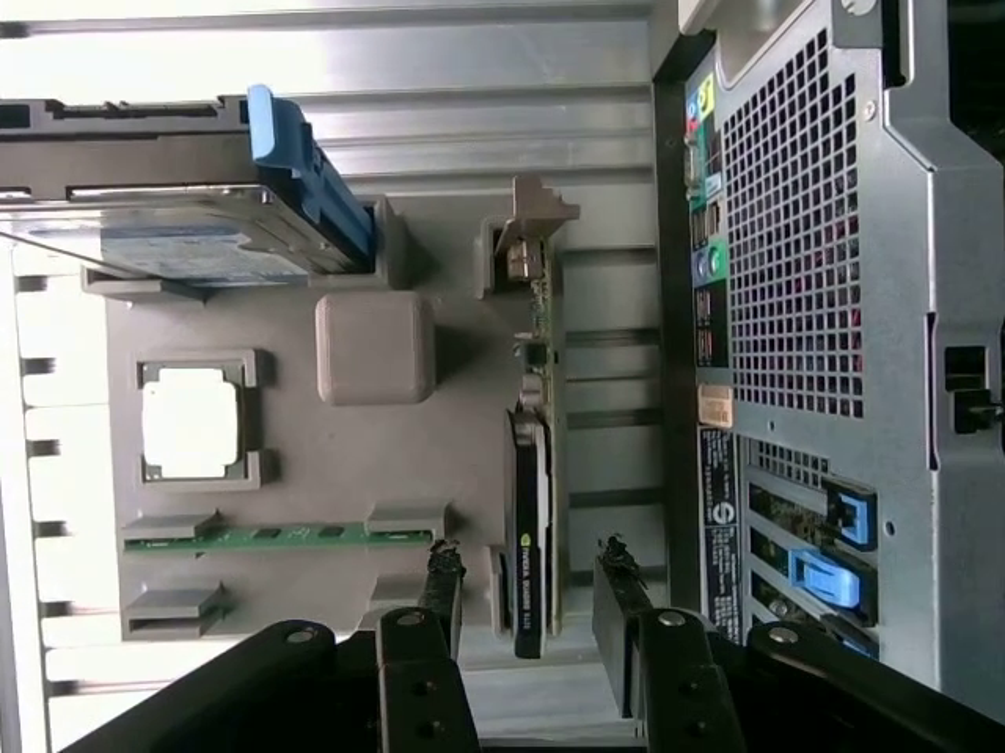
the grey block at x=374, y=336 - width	1.2 in
